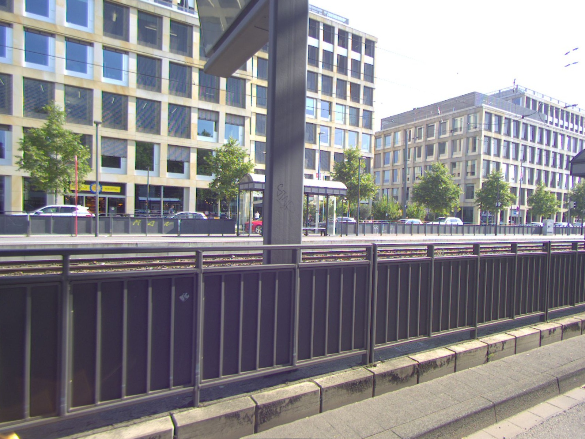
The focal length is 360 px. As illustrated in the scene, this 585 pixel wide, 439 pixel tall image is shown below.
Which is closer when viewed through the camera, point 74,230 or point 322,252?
point 322,252

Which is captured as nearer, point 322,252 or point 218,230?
point 322,252

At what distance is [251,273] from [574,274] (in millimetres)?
4728

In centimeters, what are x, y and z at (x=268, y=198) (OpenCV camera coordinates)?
(-17, -15, 259)

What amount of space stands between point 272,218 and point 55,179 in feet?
86.6

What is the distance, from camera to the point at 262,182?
2.58 meters

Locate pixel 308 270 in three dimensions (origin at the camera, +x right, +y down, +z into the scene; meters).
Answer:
(0.30, 0.91, 6.60)

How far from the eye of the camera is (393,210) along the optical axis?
48.7 m

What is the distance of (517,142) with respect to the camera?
63972mm

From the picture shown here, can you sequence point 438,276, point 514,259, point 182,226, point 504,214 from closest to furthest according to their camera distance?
point 438,276, point 514,259, point 182,226, point 504,214

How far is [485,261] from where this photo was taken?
29.6 feet

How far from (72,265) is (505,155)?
228 feet

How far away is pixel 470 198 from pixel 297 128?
6361cm

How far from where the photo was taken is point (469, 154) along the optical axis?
5941cm

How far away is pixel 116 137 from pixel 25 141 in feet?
31.1

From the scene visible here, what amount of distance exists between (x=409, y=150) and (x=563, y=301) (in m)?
69.8

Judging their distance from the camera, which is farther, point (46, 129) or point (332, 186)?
point (46, 129)

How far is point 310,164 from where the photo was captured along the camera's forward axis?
2162 inches

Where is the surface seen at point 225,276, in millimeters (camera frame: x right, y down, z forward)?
(-1064, 870, 5710)

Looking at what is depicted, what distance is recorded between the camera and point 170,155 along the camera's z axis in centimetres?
3408

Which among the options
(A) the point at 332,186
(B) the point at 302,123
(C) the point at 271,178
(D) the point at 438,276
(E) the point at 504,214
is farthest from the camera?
(E) the point at 504,214

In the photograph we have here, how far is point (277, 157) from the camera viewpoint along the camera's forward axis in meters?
2.61

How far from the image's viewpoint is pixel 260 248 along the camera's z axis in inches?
99.2
